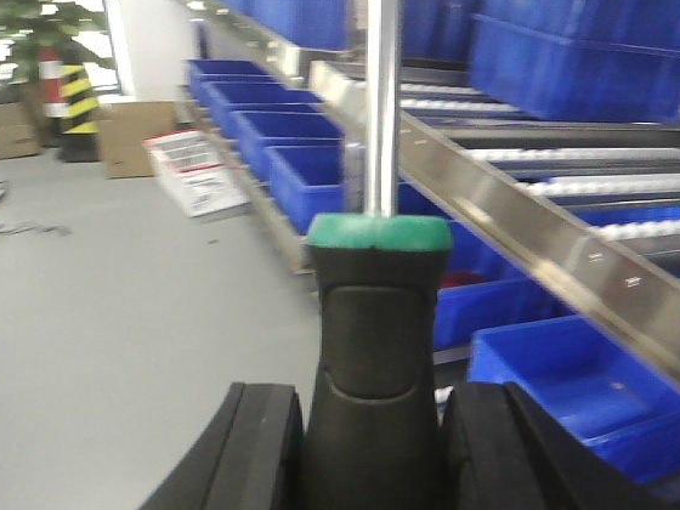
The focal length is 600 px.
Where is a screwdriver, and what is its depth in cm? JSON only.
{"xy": [370, 480], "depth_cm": 10.5}
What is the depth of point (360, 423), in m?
0.105
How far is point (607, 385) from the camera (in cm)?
135.2
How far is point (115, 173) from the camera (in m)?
3.036
